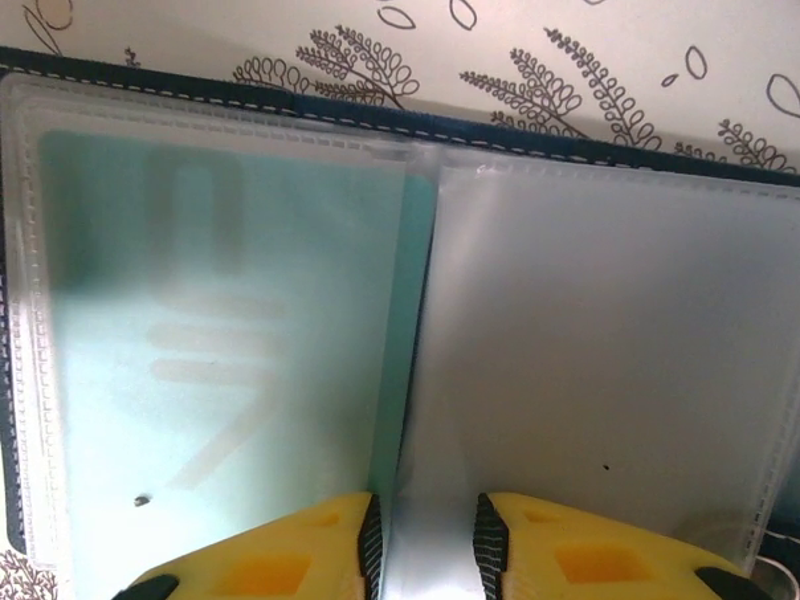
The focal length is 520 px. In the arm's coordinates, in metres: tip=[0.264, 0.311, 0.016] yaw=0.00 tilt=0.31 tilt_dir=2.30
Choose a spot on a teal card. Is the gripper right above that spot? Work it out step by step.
Teal card: at (200, 343)
Where the gripper would land: (434, 513)
Error right in the picture ≈ -0.038 m
Error up in the picture ≈ 0.032 m
Picture right, in the arm's axes = (cos(yaw), sin(yaw)) = (cos(0.00), sin(0.00)) = (1.000, 0.000)
Picture up, in the arm's axes = (-sin(yaw), cos(yaw)) = (0.000, 1.000)
Move = error right * picture right + error up * picture up = -0.038 * (1.000, 0.000) + 0.032 * (0.000, 1.000) = (-0.038, 0.032) m
Goal = tip + move = (0.264, 0.311) + (-0.038, 0.032) = (0.226, 0.343) m
Length of the move = sqrt((-0.038)^2 + 0.032^2) = 0.050 m
Lined up (within 0.02 m)? 0.050 >= 0.02, so no
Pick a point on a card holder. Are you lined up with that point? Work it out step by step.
Card holder: at (636, 331)
Where the gripper would land: (434, 513)
Error right in the picture ≈ 0.031 m
Error up in the picture ≈ 0.035 m
Picture right, in the arm's axes = (cos(yaw), sin(yaw)) = (cos(0.00), sin(0.00)) = (1.000, 0.000)
Picture up, in the arm's axes = (-sin(yaw), cos(yaw)) = (0.000, 1.000)
Move = error right * picture right + error up * picture up = 0.031 * (1.000, 0.000) + 0.035 * (0.000, 1.000) = (0.031, 0.035) m
Goal = tip + move = (0.264, 0.311) + (0.031, 0.035) = (0.295, 0.346) m
Length of the move = sqrt(0.031^2 + 0.035^2) = 0.047 m
Lined up (within 0.02 m)? 0.047 >= 0.02, so no
